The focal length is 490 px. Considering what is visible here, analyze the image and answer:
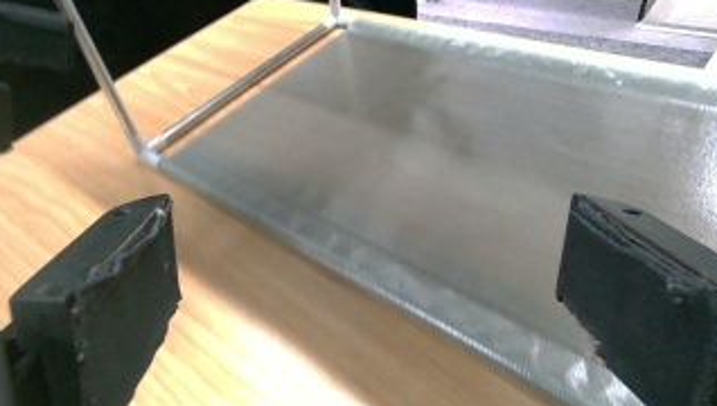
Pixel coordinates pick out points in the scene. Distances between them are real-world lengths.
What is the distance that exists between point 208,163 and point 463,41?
0.261 m

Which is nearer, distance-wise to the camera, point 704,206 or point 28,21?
point 28,21

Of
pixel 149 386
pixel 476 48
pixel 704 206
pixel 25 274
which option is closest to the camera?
pixel 149 386

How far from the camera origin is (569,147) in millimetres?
342

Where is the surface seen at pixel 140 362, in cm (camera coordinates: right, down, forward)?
(-3.4, 2.5, 7.6)

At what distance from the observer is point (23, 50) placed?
0.711 feet

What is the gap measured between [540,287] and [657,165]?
0.123m

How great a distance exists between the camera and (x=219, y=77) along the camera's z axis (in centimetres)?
49.8

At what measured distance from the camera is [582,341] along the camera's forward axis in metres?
0.246

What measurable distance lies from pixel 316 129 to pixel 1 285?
260 mm

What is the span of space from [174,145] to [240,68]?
0.129 m

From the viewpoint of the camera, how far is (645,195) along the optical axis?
304 millimetres

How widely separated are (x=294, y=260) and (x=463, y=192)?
119 millimetres

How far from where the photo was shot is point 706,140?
1.074 feet

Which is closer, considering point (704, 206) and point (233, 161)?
point (704, 206)

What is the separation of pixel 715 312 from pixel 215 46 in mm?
565

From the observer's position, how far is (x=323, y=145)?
1.268 feet

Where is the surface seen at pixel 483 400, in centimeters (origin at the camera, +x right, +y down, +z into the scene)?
(5.8, 9.2, 23.4)

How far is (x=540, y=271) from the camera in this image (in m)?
0.277

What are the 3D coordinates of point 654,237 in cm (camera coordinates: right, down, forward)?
(4.5, 0.5, 7.8)

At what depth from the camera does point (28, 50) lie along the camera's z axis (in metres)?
0.217

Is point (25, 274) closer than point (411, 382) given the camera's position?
No

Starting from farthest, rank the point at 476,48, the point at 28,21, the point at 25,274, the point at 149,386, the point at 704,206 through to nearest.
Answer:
1. the point at 476,48
2. the point at 25,274
3. the point at 704,206
4. the point at 149,386
5. the point at 28,21
